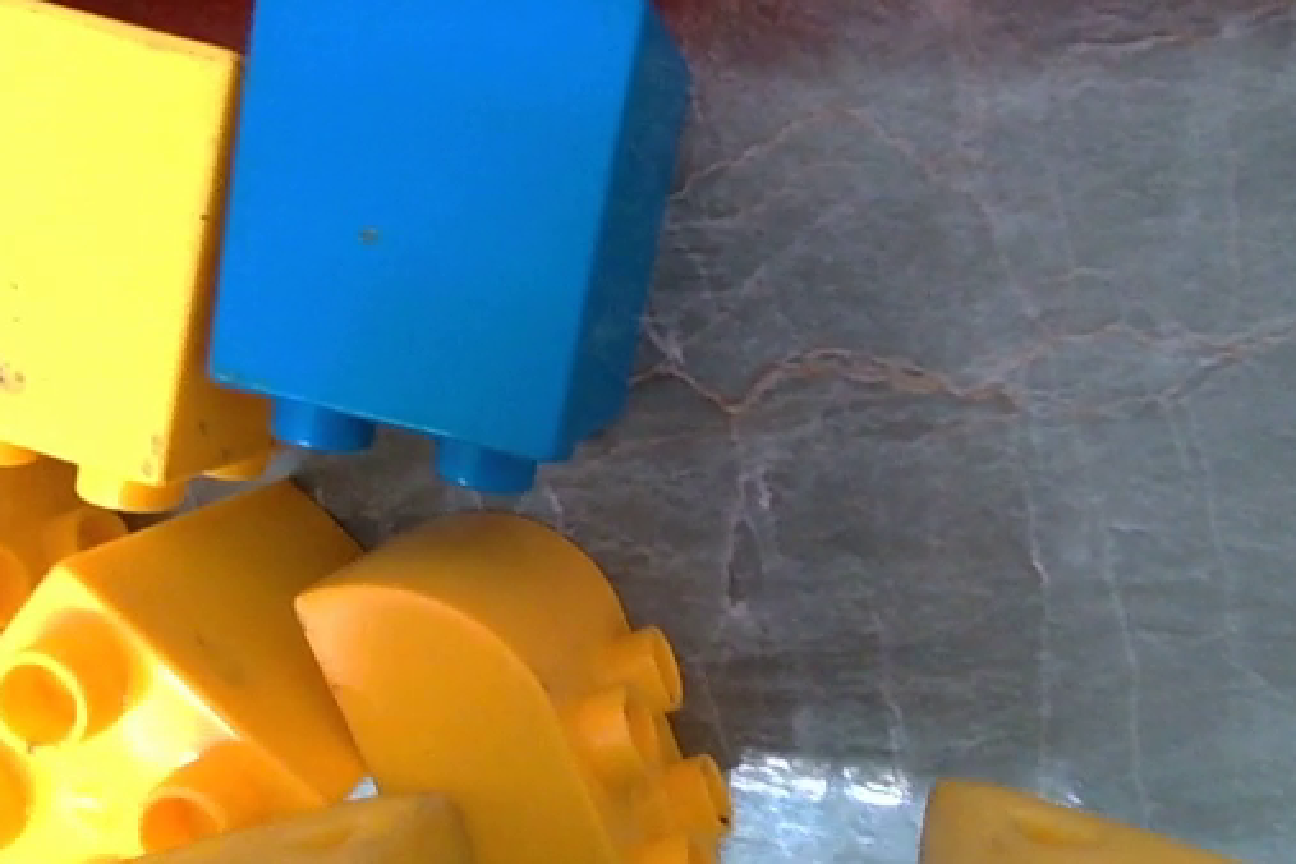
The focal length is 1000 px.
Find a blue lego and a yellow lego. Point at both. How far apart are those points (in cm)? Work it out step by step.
Blue lego: pixel (461, 121), depth: about 7.9 cm
Yellow lego: pixel (47, 139), depth: about 8.4 cm
Offset across the image: about 3.6 cm
Depth offset = 8.4 - 7.9 = 0.5 cm
Total distance = sqrt(offset across the image^2 + depth offset^2) = sqrt(3.6^2 + 0.5^2) = 3.6 cm
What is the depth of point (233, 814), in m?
0.083
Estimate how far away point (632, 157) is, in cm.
8.4
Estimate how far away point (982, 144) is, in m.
0.104
